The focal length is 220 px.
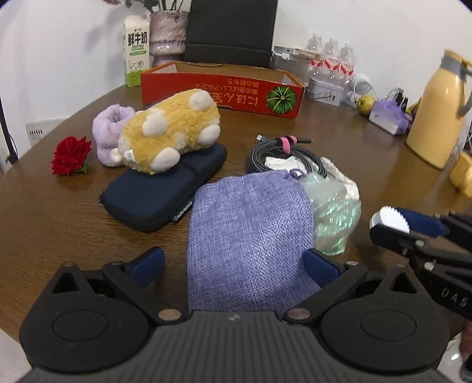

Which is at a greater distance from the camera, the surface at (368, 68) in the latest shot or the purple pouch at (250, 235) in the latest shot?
the surface at (368, 68) in the latest shot
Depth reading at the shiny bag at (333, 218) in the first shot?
about 14.2 centimeters
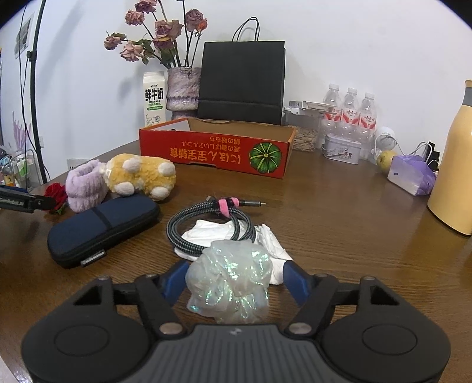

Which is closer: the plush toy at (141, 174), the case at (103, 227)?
the case
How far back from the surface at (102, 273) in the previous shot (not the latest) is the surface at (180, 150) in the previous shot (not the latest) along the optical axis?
about 10.5 centimeters
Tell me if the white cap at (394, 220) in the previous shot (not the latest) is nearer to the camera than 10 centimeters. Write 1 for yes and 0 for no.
0
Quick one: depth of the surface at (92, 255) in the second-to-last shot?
about 14.5 centimeters
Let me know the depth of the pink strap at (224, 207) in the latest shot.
about 24.9 centimeters
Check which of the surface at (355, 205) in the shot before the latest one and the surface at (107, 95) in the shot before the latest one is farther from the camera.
the surface at (107, 95) in the shot before the latest one
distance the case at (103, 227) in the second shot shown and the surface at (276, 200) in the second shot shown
about 23.3 centimeters
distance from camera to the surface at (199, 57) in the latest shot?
about 63.0 centimeters
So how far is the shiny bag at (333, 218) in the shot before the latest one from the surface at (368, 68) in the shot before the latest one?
about 81.2 centimeters
